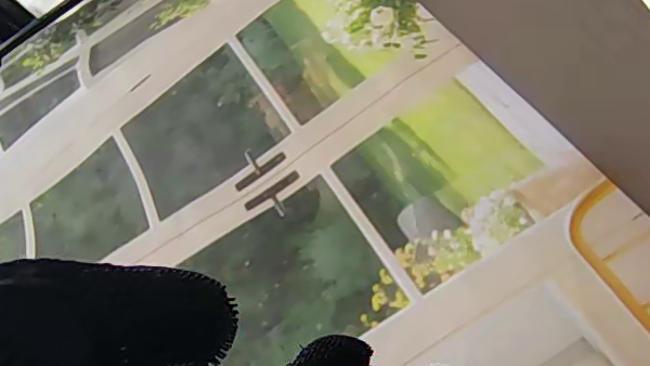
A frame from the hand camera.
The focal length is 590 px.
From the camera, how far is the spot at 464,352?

That's 49.2 centimeters.

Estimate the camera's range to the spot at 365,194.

62.0 centimeters or so.

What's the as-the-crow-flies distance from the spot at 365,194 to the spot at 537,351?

Somewhere around 23.5 centimeters.

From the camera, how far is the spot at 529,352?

Roughly 47.7 centimeters.

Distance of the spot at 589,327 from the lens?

It's about 47.5 centimeters away.

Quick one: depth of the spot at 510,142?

59.4 centimeters from the camera.

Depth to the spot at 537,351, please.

Close to 47.6 centimeters.

